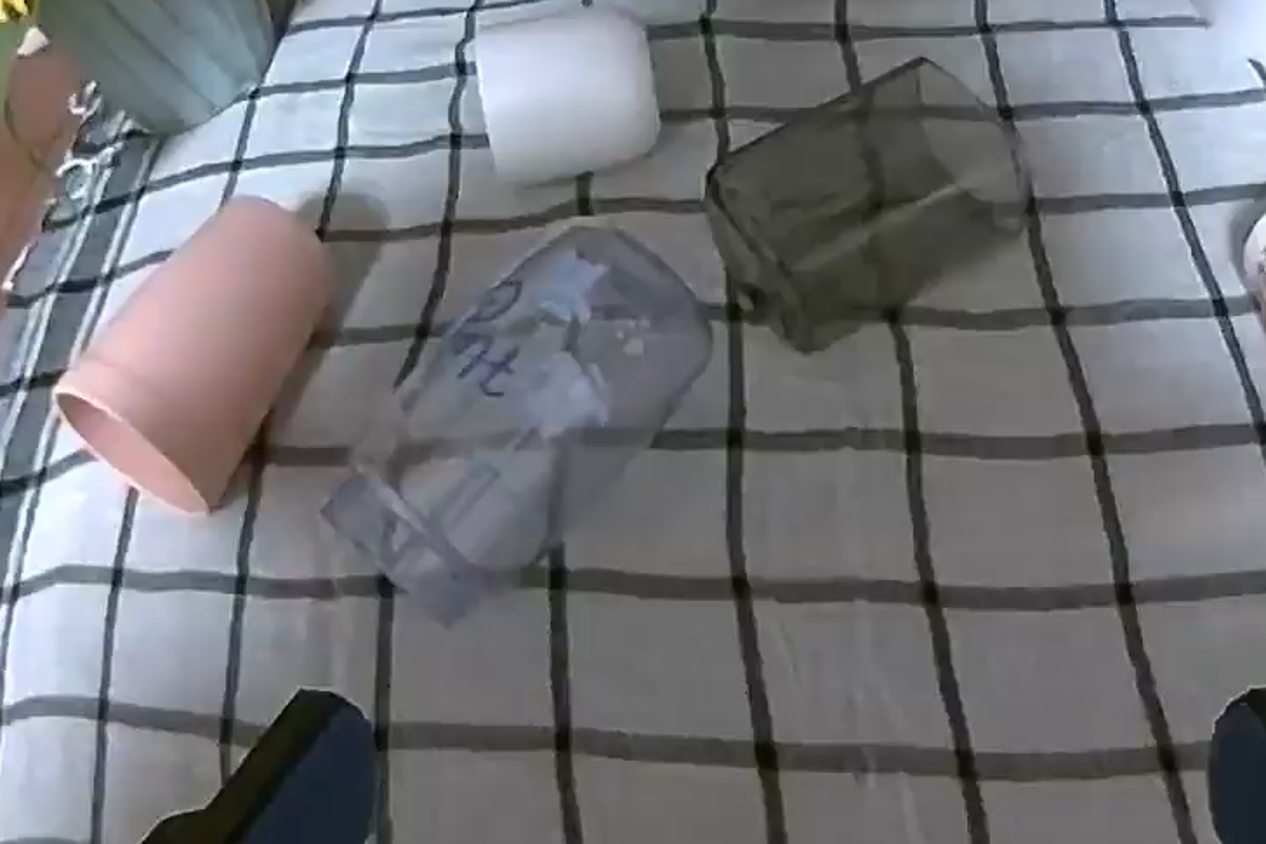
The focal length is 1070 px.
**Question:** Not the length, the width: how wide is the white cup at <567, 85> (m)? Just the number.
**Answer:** 0.067

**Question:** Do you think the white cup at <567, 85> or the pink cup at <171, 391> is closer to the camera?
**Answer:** pink cup

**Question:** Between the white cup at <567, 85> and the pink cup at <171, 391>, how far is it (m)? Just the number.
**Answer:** 0.181

